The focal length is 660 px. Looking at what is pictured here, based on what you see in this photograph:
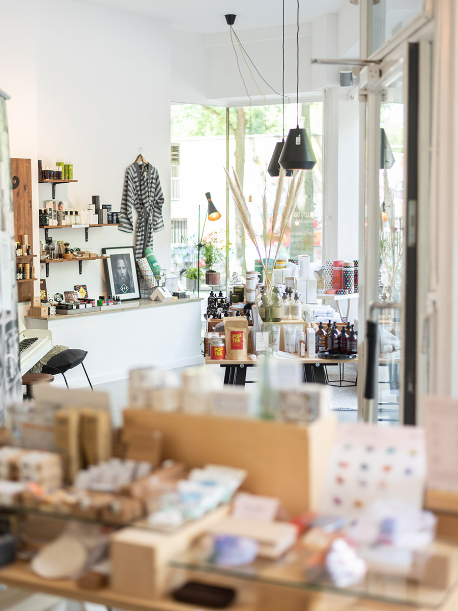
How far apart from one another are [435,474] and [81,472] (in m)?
0.97

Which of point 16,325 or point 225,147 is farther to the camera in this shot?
point 225,147

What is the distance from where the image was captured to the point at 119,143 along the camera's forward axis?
770cm

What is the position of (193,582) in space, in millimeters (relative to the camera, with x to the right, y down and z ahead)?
(-82, 642, 1540)

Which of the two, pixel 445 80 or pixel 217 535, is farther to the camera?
pixel 445 80

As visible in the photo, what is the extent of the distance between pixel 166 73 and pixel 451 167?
6420 millimetres

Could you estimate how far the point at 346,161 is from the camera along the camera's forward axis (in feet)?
28.7

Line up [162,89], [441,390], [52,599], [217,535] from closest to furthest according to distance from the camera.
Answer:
[217,535] → [52,599] → [441,390] → [162,89]

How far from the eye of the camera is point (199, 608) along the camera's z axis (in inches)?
59.4

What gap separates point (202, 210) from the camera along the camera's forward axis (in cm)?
962

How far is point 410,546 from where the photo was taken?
1523 mm

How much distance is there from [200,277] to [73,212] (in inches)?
115

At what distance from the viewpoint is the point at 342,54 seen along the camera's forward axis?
8.21 m

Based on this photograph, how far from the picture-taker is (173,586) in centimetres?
154

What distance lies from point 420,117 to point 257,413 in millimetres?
1556

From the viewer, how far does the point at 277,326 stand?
5125 millimetres

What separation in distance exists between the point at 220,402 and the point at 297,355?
327 centimetres

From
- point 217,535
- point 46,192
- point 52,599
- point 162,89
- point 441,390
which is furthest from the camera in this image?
point 162,89

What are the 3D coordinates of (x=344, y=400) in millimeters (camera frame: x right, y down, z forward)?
(1146, 939, 6574)

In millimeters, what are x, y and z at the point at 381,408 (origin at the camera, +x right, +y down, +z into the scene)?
(819, 552, 3561)

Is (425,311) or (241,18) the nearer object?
(425,311)

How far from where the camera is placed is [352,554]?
1496 millimetres

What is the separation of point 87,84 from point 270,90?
2680mm
